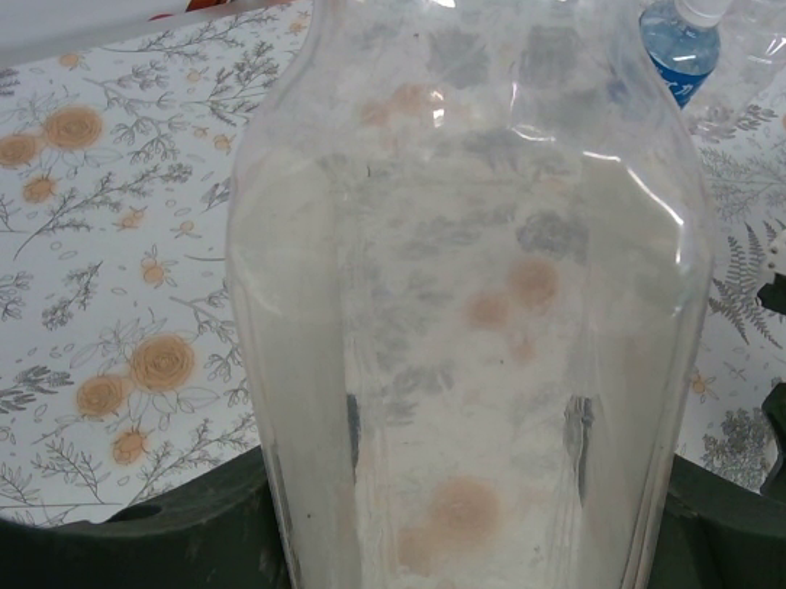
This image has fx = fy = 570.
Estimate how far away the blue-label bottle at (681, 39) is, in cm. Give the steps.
Physical size ~ 5.5 cm
Edge pixels: (641, 28), (720, 50)
Size in pixels = sqrt((720 - 641)**2 + (50 - 28)**2) = 82 px
Depth = focal length * physical size / size in pixels = 570 * 5.5 / 82 = 38.2 cm
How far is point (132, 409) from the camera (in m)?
0.360
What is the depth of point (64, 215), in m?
0.398
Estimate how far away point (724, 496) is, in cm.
8.0
